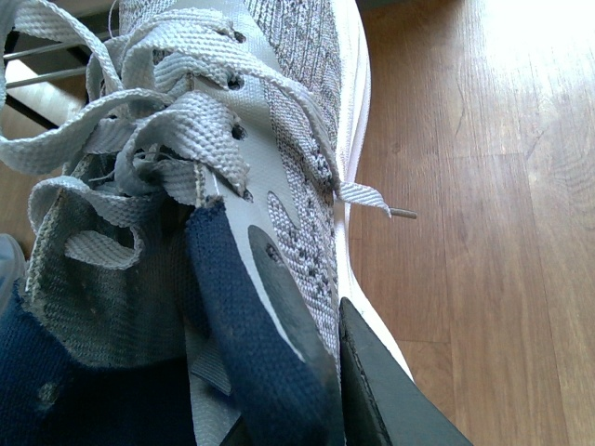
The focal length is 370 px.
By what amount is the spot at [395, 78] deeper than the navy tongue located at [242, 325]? 53cm
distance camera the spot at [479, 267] 47cm
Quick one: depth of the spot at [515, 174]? 49cm
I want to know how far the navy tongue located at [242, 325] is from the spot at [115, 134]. 5cm
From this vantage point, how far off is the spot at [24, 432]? 8cm
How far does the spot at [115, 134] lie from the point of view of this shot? 8cm
